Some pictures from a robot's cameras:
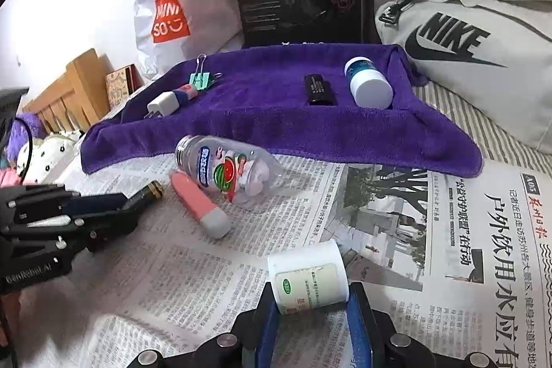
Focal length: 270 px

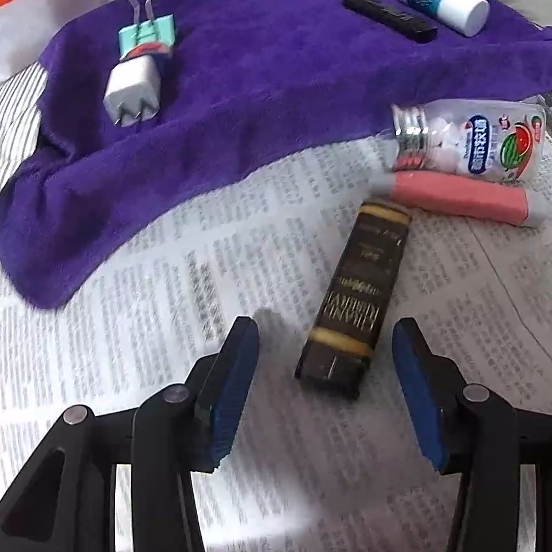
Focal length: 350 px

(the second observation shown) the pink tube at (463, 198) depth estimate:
15 centimetres
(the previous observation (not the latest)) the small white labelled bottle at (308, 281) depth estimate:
10 centimetres
